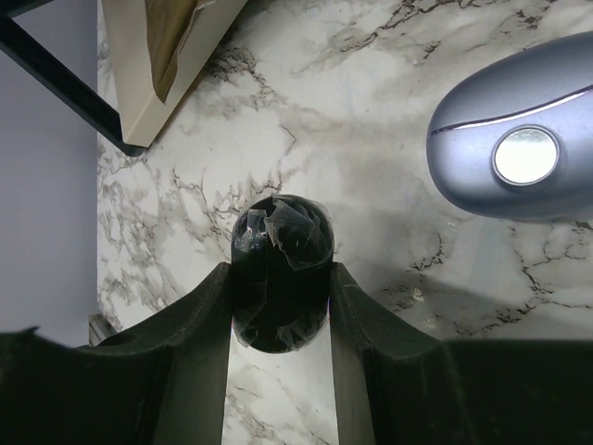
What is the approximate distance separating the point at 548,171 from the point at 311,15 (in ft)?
0.484

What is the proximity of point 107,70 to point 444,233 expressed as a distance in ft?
1.518

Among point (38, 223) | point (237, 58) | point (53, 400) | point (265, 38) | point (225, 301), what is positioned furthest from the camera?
point (38, 223)

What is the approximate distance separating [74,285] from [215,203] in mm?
391

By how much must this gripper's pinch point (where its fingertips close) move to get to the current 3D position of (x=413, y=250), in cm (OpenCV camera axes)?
(5.4, -0.9, 0.3)

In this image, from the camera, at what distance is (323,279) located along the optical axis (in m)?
0.131

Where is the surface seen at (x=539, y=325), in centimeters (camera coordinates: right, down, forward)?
(8.0, 3.3, 11.9)

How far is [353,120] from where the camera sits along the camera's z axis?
0.563ft

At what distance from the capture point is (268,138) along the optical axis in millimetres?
219

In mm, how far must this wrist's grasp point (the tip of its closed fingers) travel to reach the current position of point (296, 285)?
23

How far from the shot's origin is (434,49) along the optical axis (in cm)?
14.1

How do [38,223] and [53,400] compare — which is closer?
[53,400]

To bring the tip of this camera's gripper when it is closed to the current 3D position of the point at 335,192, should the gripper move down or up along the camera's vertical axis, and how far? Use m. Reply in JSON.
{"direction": "up", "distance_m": 0.036}

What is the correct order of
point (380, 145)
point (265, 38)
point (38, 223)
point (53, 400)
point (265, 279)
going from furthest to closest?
point (38, 223)
point (265, 38)
point (380, 145)
point (265, 279)
point (53, 400)

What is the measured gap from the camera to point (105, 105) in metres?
0.340

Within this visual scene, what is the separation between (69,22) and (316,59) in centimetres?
44.5

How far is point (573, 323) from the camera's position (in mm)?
112

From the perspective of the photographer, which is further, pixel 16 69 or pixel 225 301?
pixel 16 69

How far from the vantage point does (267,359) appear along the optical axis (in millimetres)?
231

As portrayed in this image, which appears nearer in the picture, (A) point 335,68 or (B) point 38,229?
(A) point 335,68

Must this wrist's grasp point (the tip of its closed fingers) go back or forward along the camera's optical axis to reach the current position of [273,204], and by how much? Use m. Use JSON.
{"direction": "back", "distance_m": 0.022}

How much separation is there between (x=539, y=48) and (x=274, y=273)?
102mm

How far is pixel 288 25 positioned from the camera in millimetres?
201

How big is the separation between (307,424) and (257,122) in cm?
18.1

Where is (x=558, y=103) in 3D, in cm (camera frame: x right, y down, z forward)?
(6.6, -3.1, 9.1)

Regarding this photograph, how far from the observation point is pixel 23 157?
46.1 cm

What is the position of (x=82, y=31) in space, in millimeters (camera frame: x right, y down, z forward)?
(-283, -255, 468)
